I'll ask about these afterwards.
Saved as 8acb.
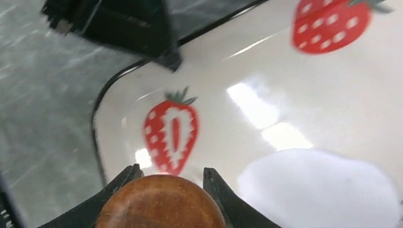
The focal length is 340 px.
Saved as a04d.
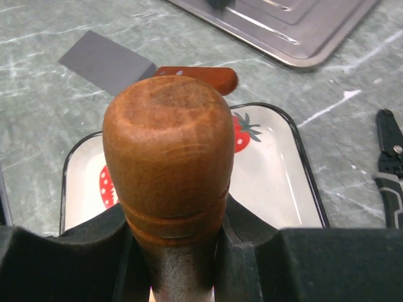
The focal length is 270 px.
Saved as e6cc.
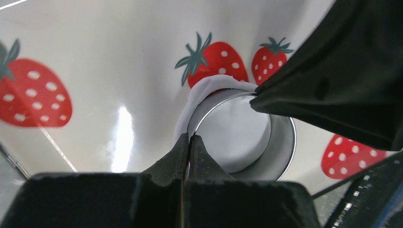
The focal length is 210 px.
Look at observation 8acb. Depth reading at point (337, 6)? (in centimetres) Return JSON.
{"value_cm": 23.4}
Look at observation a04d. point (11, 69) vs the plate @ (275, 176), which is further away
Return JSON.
{"value": "point (11, 69)"}
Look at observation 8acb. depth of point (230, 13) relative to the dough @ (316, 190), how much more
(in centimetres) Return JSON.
{"value_cm": 3.6}
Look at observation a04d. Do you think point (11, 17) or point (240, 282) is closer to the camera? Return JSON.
{"value": "point (240, 282)"}
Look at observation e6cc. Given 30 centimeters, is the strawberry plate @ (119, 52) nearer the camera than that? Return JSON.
{"value": true}
